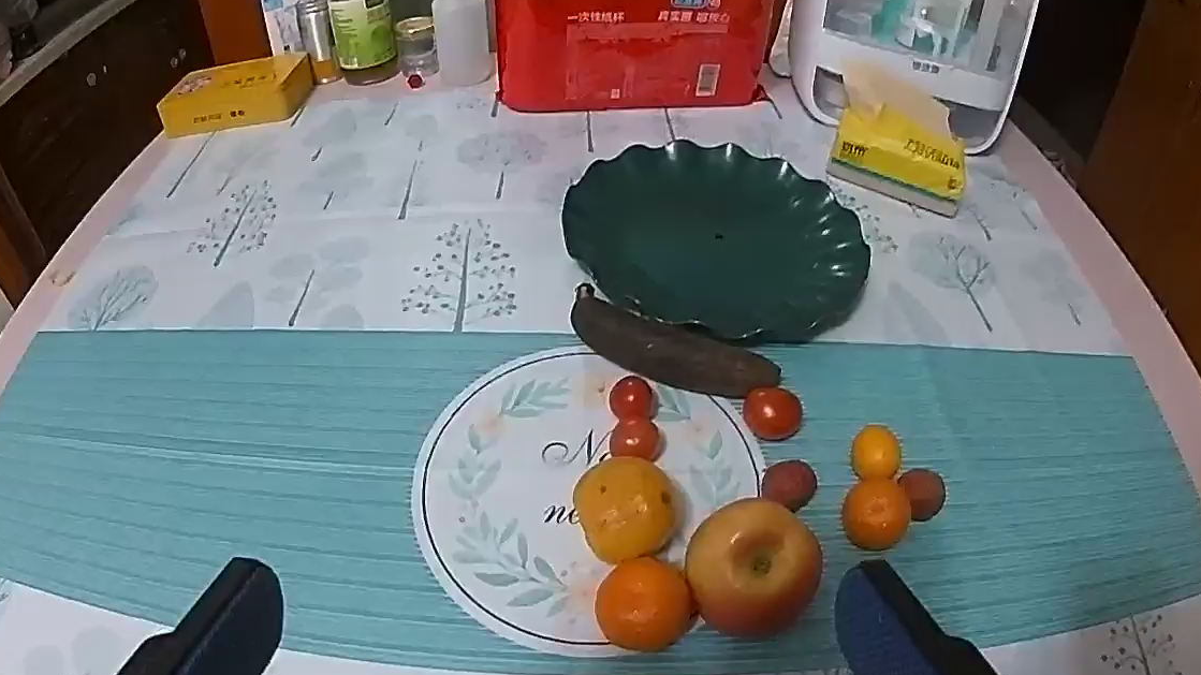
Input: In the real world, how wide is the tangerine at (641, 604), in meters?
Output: 0.047 m
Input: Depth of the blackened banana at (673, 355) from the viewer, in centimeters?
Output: 40.1 cm
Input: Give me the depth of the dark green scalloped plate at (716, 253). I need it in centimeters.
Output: 49.6 cm
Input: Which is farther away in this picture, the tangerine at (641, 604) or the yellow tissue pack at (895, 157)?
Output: the yellow tissue pack
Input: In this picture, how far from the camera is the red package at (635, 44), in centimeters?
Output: 59.6 cm
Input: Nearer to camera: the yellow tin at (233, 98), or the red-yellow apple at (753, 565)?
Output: the red-yellow apple
